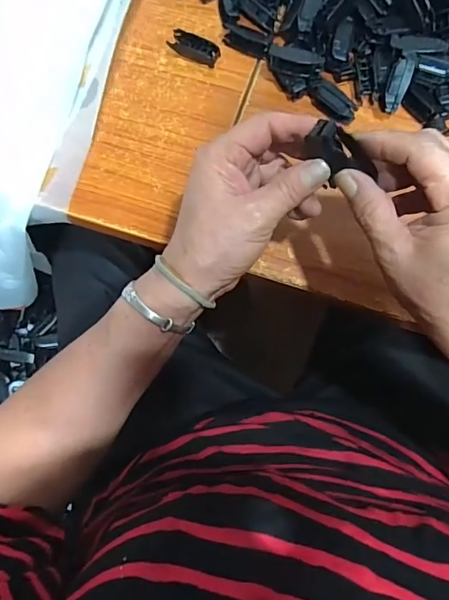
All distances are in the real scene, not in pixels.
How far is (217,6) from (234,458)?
0.413 metres

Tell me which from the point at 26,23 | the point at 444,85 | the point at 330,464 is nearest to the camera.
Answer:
the point at 330,464

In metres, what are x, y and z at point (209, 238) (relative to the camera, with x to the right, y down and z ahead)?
(-0.009, -0.037, 0.272)

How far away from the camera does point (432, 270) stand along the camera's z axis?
0.768 ft

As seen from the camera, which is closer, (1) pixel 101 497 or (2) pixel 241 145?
(2) pixel 241 145

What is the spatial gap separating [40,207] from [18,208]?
0.018m

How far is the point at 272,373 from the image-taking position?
37.94 inches

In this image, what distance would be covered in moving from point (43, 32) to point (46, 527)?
1.386 ft

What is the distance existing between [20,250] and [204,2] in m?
0.295

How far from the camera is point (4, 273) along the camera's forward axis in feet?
1.532

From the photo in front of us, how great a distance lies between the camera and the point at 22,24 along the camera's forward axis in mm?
419

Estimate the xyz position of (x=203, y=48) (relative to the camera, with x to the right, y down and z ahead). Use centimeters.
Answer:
(-1.9, -23.3, 40.7)

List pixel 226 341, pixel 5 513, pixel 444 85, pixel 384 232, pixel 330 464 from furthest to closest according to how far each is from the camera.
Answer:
pixel 226 341 → pixel 444 85 → pixel 330 464 → pixel 5 513 → pixel 384 232

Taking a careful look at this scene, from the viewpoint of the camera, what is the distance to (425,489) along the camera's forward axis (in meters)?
0.317

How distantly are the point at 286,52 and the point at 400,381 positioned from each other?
0.327m

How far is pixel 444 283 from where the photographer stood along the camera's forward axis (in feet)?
0.769

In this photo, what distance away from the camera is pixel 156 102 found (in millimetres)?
412

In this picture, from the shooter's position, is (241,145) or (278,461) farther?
(278,461)

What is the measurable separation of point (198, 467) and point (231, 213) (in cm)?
20.2

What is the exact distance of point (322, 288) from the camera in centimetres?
36.8

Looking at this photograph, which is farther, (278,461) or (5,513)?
(278,461)

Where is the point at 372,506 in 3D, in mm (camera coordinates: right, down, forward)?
(85, 118, 255)

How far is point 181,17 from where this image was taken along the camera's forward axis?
1.401 feet
